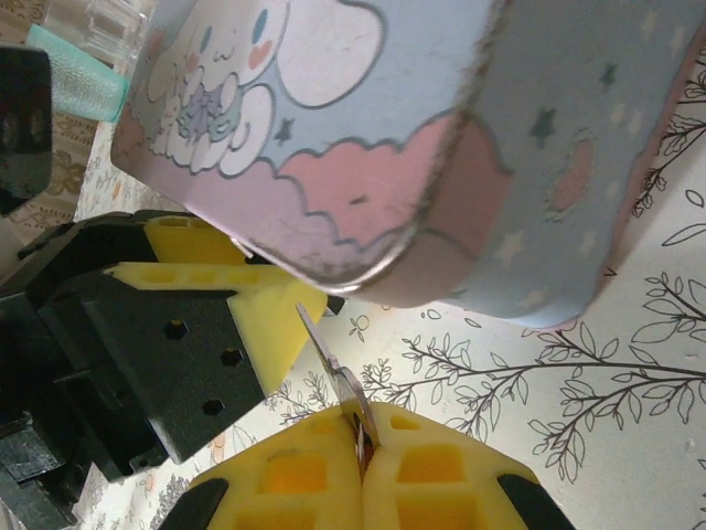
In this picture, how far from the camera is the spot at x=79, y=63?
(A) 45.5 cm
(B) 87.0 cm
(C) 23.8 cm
(A)
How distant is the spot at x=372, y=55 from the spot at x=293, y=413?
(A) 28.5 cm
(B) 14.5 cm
(B)
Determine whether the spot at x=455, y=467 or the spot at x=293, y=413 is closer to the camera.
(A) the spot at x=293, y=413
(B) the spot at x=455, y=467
(B)
